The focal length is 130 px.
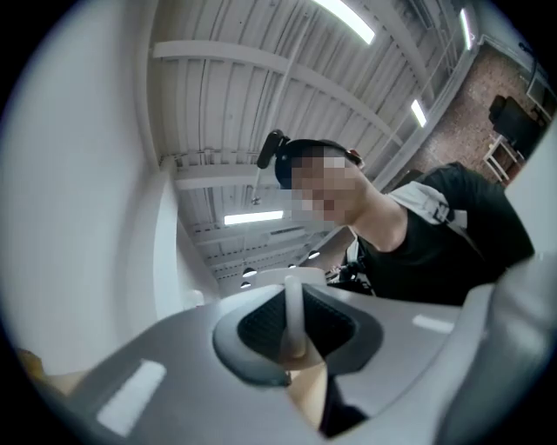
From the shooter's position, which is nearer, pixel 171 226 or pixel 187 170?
pixel 171 226

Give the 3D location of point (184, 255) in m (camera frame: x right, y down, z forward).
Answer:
(-2.035, 0.687, 2.187)

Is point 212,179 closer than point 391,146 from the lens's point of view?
Yes

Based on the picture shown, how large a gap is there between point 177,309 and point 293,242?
4.708 metres

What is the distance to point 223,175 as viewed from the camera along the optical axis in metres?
1.795

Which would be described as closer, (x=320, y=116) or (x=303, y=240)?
(x=320, y=116)

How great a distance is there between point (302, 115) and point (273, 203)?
2132mm

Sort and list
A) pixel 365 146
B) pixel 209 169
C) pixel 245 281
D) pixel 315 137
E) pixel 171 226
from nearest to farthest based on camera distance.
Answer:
pixel 171 226
pixel 209 169
pixel 315 137
pixel 365 146
pixel 245 281

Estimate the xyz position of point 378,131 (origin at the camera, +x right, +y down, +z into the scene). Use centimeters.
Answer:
(230.7, -224.1, 248.2)

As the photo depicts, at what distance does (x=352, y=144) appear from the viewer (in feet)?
8.576

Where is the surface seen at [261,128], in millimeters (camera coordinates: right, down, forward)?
(-363, -1388, 1695)

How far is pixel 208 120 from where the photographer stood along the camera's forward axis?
129.9 centimetres

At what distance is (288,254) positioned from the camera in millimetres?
5800

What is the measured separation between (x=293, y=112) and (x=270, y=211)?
1778 mm

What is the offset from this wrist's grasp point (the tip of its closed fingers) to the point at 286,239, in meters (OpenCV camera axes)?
(0.030, 0.659, 4.841)

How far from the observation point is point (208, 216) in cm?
277.1

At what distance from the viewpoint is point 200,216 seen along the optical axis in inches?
104.51

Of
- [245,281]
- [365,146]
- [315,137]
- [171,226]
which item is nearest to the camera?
[171,226]

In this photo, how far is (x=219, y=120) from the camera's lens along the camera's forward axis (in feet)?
4.477

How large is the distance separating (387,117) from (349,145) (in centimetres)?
117.3

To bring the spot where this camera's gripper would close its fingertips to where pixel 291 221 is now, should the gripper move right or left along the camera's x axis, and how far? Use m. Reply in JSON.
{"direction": "right", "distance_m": 0.196}

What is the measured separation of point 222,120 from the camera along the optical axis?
138.2 cm

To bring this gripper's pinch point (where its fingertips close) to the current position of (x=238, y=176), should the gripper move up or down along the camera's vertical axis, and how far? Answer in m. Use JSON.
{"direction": "up", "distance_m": 0.735}

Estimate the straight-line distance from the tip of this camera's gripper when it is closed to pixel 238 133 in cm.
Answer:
213.4

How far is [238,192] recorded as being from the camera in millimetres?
2586

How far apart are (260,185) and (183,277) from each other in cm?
233.5

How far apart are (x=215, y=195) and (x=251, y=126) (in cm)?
146.1
